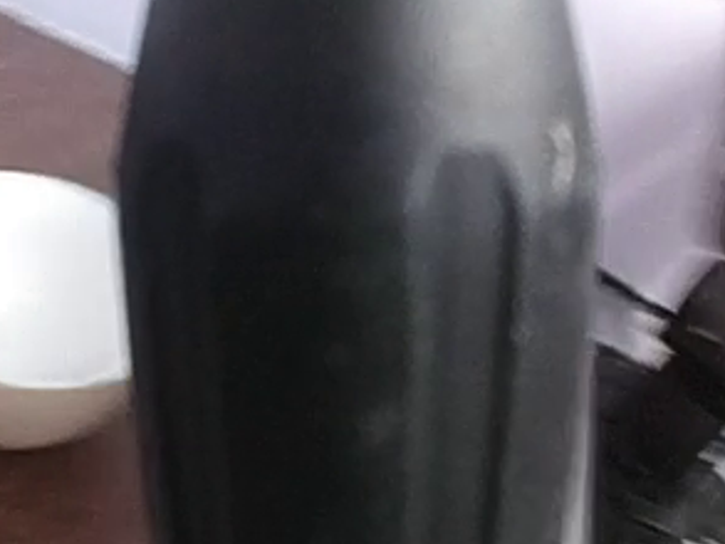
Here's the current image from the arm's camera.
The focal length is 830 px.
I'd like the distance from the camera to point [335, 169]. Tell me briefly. Roughly 1.6 in from the viewpoint.
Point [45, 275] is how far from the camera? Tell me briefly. 12.6 in.
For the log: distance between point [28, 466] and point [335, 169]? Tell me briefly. 11.0 in or so.
